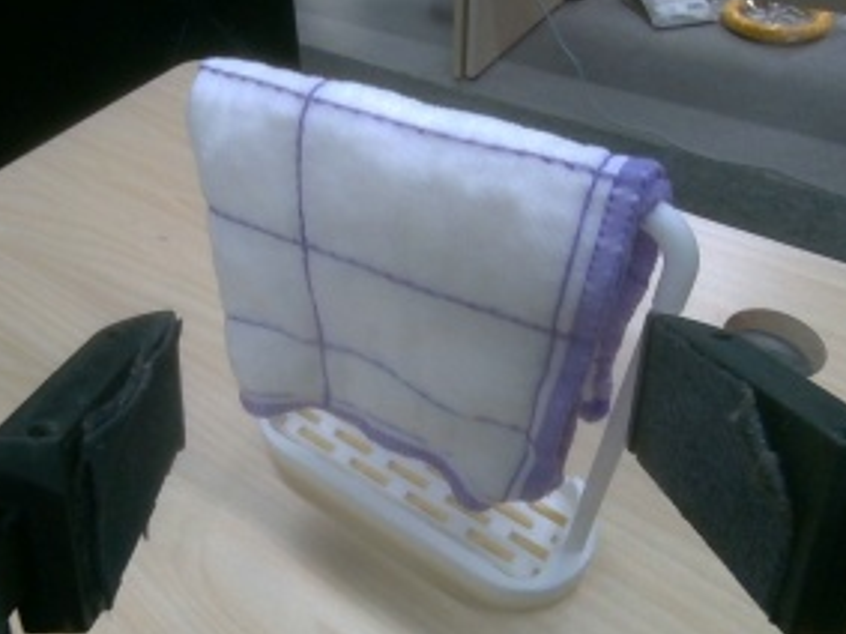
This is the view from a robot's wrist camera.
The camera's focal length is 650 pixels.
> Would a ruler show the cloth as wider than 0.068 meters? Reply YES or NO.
YES
